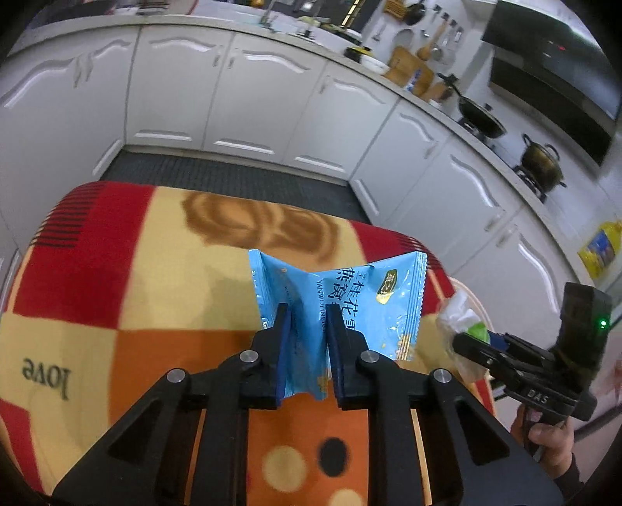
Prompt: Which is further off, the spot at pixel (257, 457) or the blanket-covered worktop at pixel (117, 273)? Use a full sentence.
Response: Seen from the camera, of the spot at pixel (257, 457) and the blanket-covered worktop at pixel (117, 273) the further one is the blanket-covered worktop at pixel (117, 273).

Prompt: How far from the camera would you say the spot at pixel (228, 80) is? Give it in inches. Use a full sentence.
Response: The range from the camera to the spot at pixel (228, 80) is 32.9in.

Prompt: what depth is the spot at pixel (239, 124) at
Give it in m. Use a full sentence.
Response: In this image, the depth of the spot at pixel (239, 124) is roughly 1.045m.

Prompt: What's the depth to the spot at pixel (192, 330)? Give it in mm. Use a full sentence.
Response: Measured from the camera, the spot at pixel (192, 330) is 162mm away.

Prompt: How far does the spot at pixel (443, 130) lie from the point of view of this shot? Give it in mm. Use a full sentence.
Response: In camera coordinates, the spot at pixel (443, 130) has a depth of 828mm.

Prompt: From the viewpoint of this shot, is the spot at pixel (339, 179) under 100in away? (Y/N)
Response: Y

